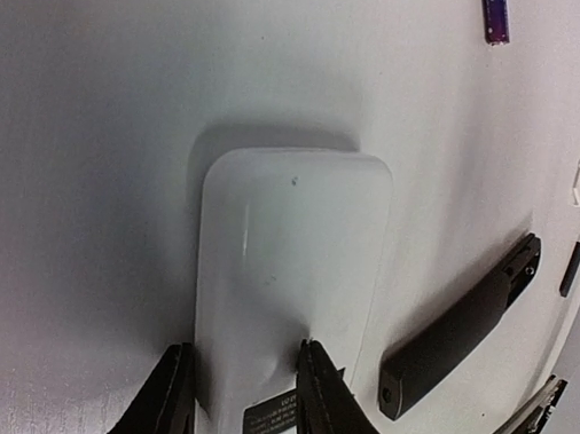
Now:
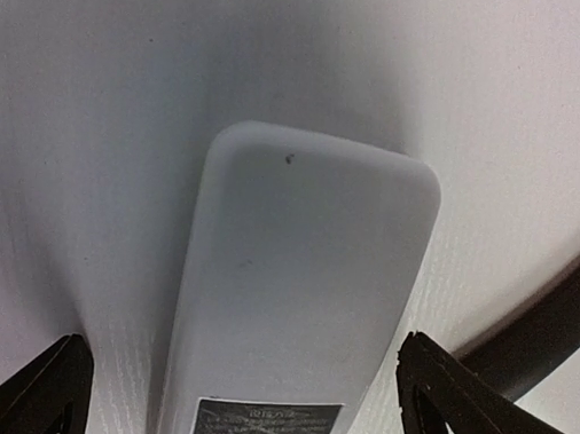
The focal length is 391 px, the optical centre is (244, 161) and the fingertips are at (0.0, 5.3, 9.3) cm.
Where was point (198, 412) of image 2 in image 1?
[244, 421]
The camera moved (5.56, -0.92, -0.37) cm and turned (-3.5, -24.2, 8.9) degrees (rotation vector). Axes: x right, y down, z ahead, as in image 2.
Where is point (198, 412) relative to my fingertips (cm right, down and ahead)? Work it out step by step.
Match in image 1: (244, 421)
Lens distortion: significant, but it mostly cancels in the depth
Without the rotation = (244, 421) rotated by (3.5, 24.2, -8.9) degrees = (459, 399)
Parallax in x = 459 - 198 = 261 px
Pixels from centre = 459 - 244 = 215 px
Depth = (focal length × move right - pixels from centre × move ahead) / parallax = (391 × 5.56 - 215 × (-0.37)) / 261 = (2173.96 - (-79.55)) / 261 = 2253.51 / 261 = 8.6 cm
Right of the camera ≈ -1.2 cm
Down from the camera ≈ 6.5 cm
Offset = (right, down, depth) - fingertips = (-1.2, 6.5, 8.6) - (0.0, 5.3, 9.3) = (-1.2, 1.2, -0.7) cm
Between the fingers? yes
